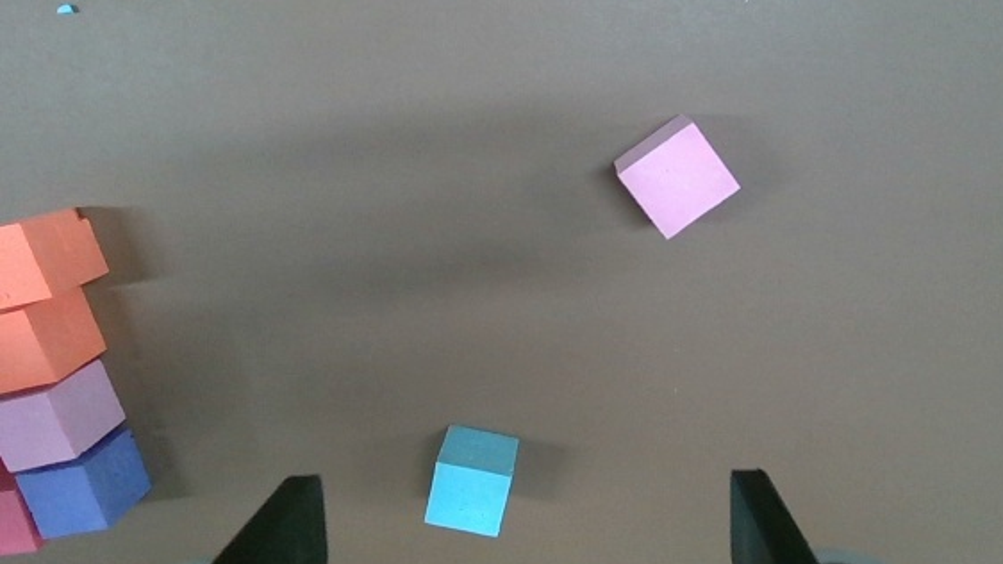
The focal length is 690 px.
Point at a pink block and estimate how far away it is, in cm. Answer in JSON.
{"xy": [49, 423], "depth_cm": 53.5}
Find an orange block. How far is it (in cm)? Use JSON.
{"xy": [49, 338], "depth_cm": 53.2}
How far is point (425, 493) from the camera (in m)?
0.62
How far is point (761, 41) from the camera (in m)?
0.51
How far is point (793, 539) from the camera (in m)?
0.12
